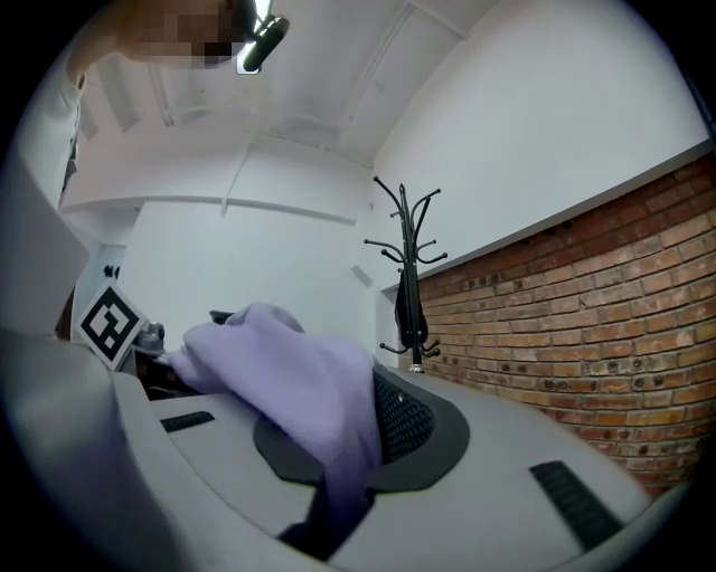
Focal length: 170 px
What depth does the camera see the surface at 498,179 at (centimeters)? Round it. 51
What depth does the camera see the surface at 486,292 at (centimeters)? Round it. 70
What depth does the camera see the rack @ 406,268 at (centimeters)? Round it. 61
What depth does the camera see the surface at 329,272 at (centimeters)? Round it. 143
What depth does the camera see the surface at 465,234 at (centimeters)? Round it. 68
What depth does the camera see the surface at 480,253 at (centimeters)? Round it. 66
